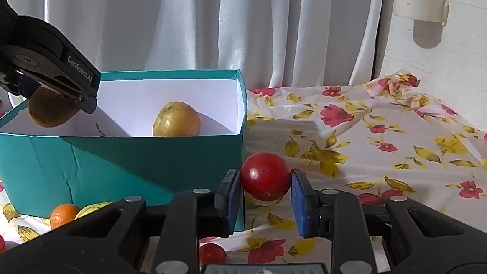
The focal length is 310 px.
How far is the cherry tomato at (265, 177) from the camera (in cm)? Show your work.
Physical size ~ 2.1 cm
Endpoints: (265, 152), (265, 201)
Size in pixels = 201 - 152 = 49 px
Distance from the camera = focal length * physical size / size in pixels = 310 * 2.1 / 49 = 13.3 cm
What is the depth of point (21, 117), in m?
0.306
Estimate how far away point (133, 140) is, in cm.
24.5
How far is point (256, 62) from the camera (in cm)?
63.7
